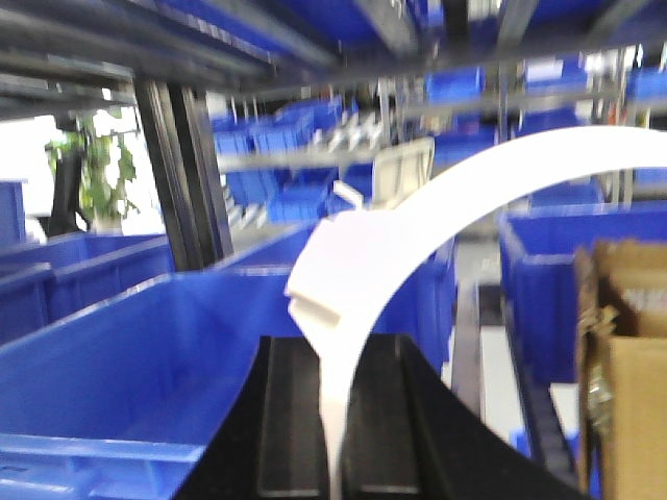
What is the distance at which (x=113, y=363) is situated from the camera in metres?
0.606

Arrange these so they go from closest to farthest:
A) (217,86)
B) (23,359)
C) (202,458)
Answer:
1. (202,458)
2. (23,359)
3. (217,86)

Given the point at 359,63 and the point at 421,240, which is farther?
the point at 359,63

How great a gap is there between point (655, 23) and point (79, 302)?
3.459 ft

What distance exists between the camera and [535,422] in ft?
1.947

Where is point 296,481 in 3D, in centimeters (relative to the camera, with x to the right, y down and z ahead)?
(-0.5, 3.6, 7.5)

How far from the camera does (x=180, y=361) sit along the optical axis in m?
0.731

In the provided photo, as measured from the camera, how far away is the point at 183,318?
73.4 cm

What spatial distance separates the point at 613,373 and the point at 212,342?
1.756 feet

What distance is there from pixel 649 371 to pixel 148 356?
22.13 inches

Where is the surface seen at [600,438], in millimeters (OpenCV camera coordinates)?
(180, 137, 349)

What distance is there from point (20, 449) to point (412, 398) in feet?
0.978

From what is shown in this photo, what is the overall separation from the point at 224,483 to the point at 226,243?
100.3 centimetres

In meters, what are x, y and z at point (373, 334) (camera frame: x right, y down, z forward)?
(0.009, 0.022, 0.111)

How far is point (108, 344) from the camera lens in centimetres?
60.0

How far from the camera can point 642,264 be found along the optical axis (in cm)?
58.2

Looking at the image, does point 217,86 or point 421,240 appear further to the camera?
point 217,86

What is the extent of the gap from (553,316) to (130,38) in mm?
643

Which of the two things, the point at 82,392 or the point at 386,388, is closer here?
the point at 386,388

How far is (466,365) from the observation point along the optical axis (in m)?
0.731

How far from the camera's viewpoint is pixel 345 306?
10.2cm

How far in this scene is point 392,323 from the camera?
27.27 inches

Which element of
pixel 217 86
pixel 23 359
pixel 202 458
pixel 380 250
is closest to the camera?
pixel 202 458
